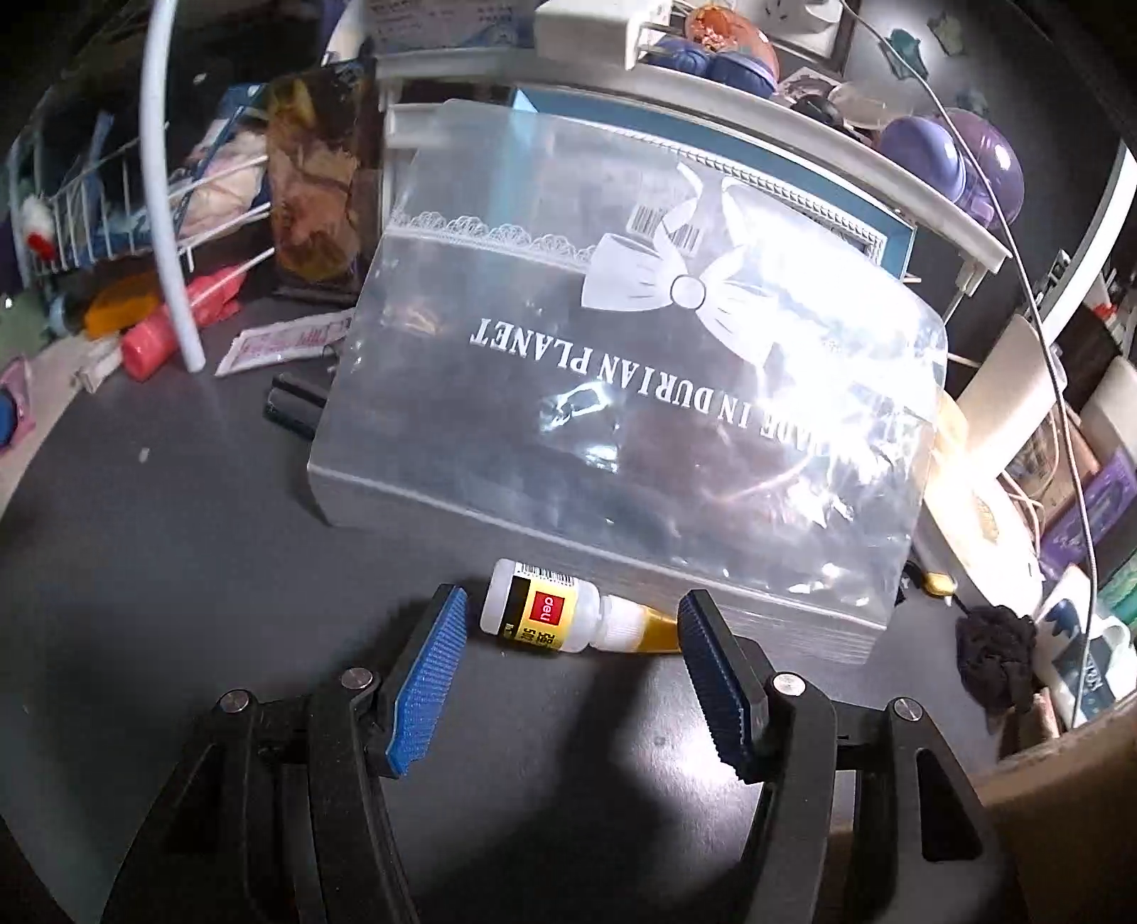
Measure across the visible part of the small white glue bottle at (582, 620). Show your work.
Physical span ≈ 2.0 cm
Opposite edges: (574, 652), (592, 584)
Apparent span = √((592 − 574)² + (652 − 584)²) = 70 px
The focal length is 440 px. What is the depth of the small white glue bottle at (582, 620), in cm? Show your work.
Distance = focal length × physical span / apparent span = 440 × 2.0 / 70 = 12.6 cm
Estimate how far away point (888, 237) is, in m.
0.134
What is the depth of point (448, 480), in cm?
13.5
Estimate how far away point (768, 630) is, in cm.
13.8
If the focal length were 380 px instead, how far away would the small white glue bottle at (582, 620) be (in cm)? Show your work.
Distance = focal length × physical span / apparent span = 380 × 2.0 / 70 = 10.9 cm
